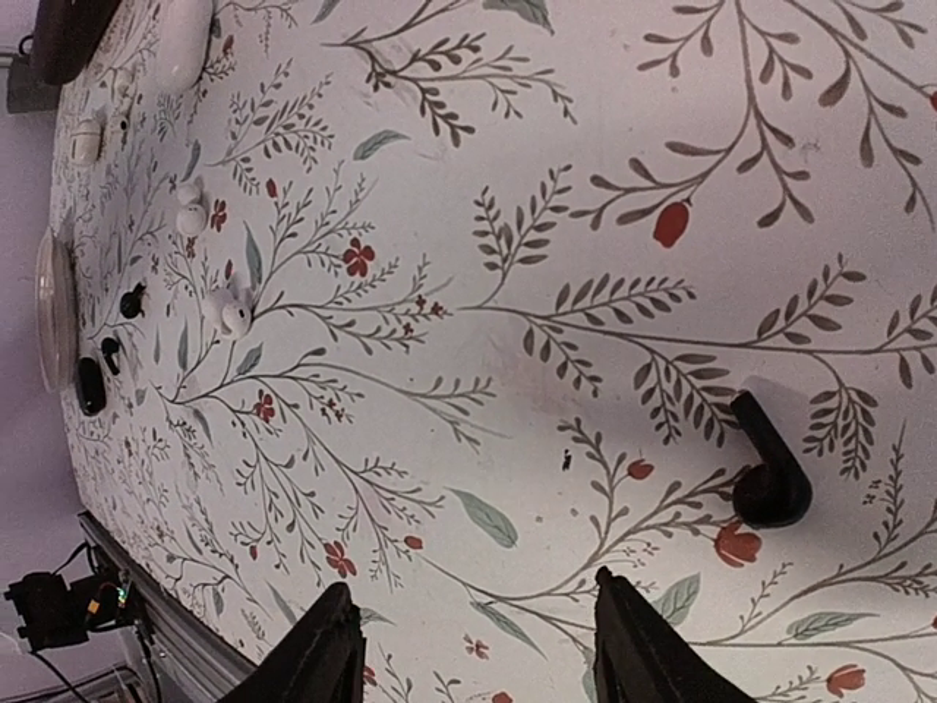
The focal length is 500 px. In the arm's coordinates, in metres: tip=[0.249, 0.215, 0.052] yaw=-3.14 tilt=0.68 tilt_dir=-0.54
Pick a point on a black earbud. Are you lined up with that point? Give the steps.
Black earbud: pixel (772, 494)
Where the gripper would land if it went straight down: (569, 521)
Offset right in the image ≈ 0.052 m
Offset up in the image ≈ 0.020 m
Image right, in the arm's axes = (cos(yaw), sin(yaw)) = (cos(-3.14), sin(-3.14)) = (-1.000, -0.002)
Image up, in the arm's axes = (-sin(yaw), cos(yaw)) = (0.002, -1.000)
Move = offset right · image right + offset up · image up = 0.052 · (-1.000, -0.002) + 0.020 · (0.002, -1.000) = (-0.052, -0.020) m
Target = tip + move = (0.249, 0.215) + (-0.052, -0.020) = (0.197, 0.195) m
Length of the move = √((-0.052)² + (-0.020)²) = 0.056 m
Lined up (within 0.02 m)? 0.056 ≥ 0.02, so no
